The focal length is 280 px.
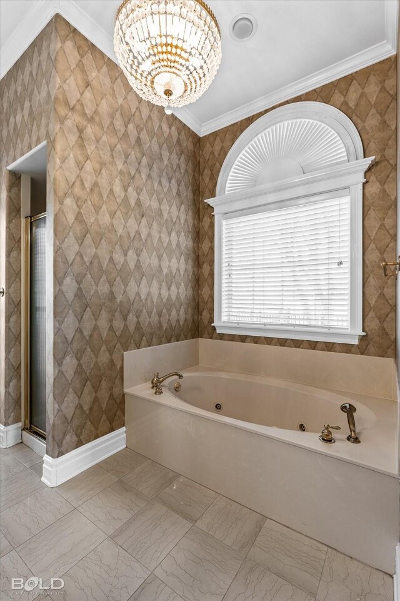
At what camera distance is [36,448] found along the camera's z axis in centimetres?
207

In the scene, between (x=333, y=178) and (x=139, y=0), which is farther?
(x=333, y=178)

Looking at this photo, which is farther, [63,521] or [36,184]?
[36,184]

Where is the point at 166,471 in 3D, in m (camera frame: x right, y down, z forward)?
(-0.22, 1.13, 1.85)

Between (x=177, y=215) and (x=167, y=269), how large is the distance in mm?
538

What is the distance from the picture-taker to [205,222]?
2.91m

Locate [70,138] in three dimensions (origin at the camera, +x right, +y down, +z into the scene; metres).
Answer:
(-0.82, -1.03, 1.78)

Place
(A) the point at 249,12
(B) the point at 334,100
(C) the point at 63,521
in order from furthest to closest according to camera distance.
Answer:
(B) the point at 334,100 → (A) the point at 249,12 → (C) the point at 63,521

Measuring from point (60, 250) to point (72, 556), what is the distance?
1546 mm

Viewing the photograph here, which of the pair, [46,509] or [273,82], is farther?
[273,82]

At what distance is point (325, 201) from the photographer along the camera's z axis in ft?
7.25

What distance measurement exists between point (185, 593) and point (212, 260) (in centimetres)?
237

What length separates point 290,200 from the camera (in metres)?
2.36

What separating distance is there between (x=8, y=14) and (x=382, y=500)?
3.38 meters

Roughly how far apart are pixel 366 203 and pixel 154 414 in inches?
85.0

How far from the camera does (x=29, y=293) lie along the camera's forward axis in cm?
220

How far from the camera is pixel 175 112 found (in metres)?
2.59

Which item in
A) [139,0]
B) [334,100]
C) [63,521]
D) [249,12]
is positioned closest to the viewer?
[139,0]

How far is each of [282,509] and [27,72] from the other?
312cm

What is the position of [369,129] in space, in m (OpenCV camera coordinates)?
(1.24, -1.25, 2.05)

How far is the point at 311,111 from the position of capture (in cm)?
231

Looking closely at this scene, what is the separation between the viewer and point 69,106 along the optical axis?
1.77 metres

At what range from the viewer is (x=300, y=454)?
4.51 feet
